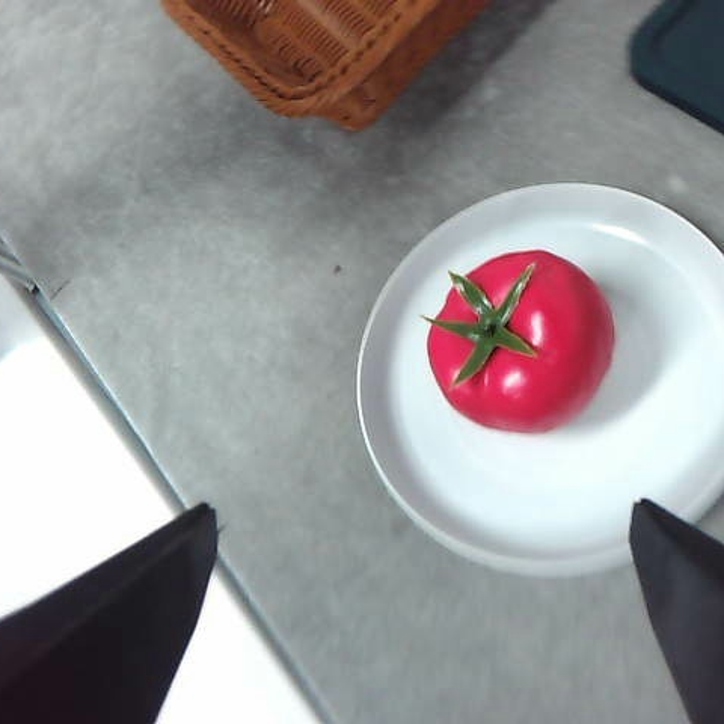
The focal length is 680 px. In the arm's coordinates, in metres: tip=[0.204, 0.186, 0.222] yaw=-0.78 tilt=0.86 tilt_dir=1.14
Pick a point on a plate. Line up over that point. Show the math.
Plate: at (524, 504)
Spot straight below the gripper: (592, 607)
Gap right in the picture ≈ -0.025 m
Gap up in the picture ≈ 0.044 m
Picture right, in the arm's axes = (cos(yaw), sin(yaw)) = (cos(-0.78), sin(-0.78)) = (0.711, -0.703)
Picture up, in the arm's axes = (-sin(yaw), cos(yaw)) = (0.703, 0.711)
Move = gap right * picture right + gap up * picture up = -0.025 * (0.711, -0.703) + 0.044 * (0.703, 0.711) = (0.013, 0.049) m
New position = tip + move = (0.204, 0.186) + (0.013, 0.049) = (0.217, 0.235) m
Distance to move = sqrt(0.013^2 + 0.049^2) = 0.051 m
Lined up to begin with (within 0.02 m)? 0.051 >= 0.02, so no
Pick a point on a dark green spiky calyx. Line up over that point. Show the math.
Dark green spiky calyx: at (487, 332)
Spot straight below the gripper: (592, 607)
Gap right in the picture ≈ -0.025 m
Gap up in the picture ≈ 0.106 m
Picture right, in the arm's axes = (cos(yaw), sin(yaw)) = (cos(-0.78), sin(-0.78)) = (0.711, -0.703)
Picture up, in the arm's axes = (-sin(yaw), cos(yaw)) = (0.703, 0.711)
Move = gap right * picture right + gap up * picture up = -0.025 * (0.711, -0.703) + 0.106 * (0.703, 0.711) = (0.057, 0.093) m
New position = tip + move = (0.204, 0.186) + (0.057, 0.093) = (0.261, 0.279) m
Distance to move = sqrt(0.057^2 + 0.093^2) = 0.109 m
Lined up to begin with (within 0.02 m)? 0.109 >= 0.02, so no
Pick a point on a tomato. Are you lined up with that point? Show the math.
Tomato: at (521, 335)
Spot straight below the gripper: (592, 607)
Gap right in the picture ≈ -0.011 m
Gap up in the picture ≈ 0.103 m
Picture right, in the arm's axes = (cos(yaw), sin(yaw)) = (cos(-0.78), sin(-0.78)) = (0.711, -0.703)
Picture up, in the arm's axes = (-sin(yaw), cos(yaw)) = (0.703, 0.711)
Move = gap right * picture right + gap up * picture up = -0.011 * (0.711, -0.703) + 0.103 * (0.703, 0.711) = (0.065, 0.081) m
New position = tip + move = (0.204, 0.186) + (0.065, 0.081) = (0.269, 0.267) m
Distance to move = sqrt(0.065^2 + 0.081^2) = 0.104 m
Lined up (within 0.02 m)? 0.104 >= 0.02, so no
